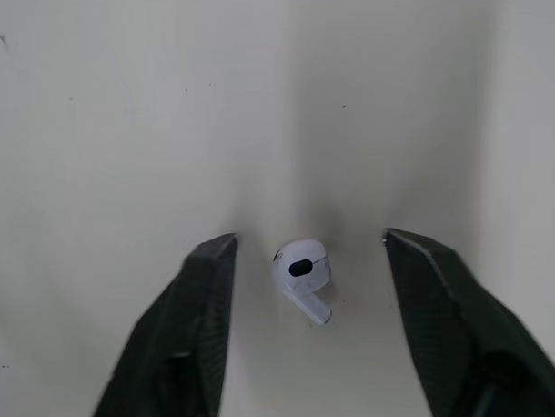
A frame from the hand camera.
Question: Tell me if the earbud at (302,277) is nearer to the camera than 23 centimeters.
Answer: Yes

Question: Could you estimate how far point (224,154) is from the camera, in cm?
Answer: 9.5 centimeters

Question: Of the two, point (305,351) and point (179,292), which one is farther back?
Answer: Point (305,351)

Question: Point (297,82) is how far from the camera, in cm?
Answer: 8.9 centimeters

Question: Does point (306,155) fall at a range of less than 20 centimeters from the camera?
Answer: Yes

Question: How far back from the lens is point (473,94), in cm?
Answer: 8.9 centimeters

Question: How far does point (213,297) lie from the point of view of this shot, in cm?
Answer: 7.2 centimeters

